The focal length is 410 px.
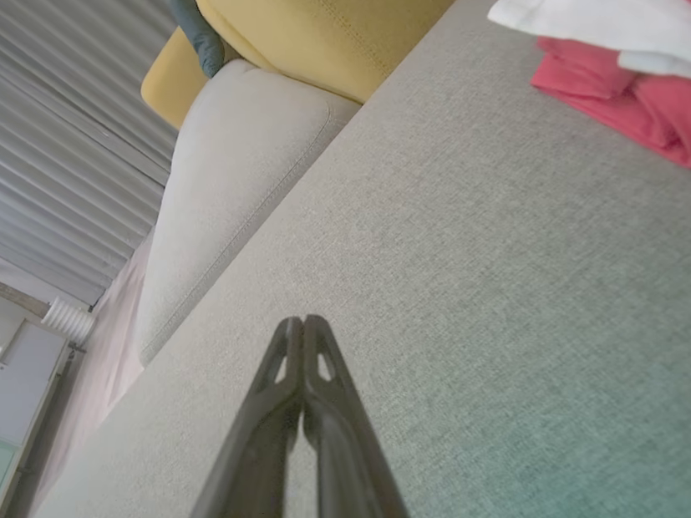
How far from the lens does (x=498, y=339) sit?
6.04 inches

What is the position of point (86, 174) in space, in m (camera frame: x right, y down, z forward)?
(-2.190, -0.728, 3.331)

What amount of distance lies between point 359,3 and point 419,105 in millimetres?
254

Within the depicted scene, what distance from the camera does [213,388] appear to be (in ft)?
0.884

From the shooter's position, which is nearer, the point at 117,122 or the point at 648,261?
the point at 648,261

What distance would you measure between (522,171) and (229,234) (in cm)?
48.5

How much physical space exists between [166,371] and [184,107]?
2554 millimetres

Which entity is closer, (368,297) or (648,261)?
(648,261)

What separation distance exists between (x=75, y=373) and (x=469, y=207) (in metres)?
3.360

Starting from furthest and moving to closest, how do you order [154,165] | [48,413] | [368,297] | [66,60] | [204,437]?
[154,165] > [66,60] > [48,413] > [204,437] > [368,297]

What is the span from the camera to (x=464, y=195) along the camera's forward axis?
0.207m

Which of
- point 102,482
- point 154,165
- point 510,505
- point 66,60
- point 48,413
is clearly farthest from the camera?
point 154,165

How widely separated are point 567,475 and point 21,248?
14.540 feet

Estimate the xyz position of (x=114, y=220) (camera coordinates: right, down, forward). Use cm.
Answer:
(-209.2, -35.2, 356.5)

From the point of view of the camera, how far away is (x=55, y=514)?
0.391 m

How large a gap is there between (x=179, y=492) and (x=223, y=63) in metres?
2.371

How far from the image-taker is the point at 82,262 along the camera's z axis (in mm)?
3628

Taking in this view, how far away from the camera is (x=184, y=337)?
39.2 centimetres

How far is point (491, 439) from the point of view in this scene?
13.6 cm

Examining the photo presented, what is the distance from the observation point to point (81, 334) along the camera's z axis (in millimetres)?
3113

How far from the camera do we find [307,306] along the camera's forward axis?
245 mm

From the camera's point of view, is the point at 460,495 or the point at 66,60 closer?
the point at 460,495

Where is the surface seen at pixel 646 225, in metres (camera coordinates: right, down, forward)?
(0.096, -0.010, 0.143)
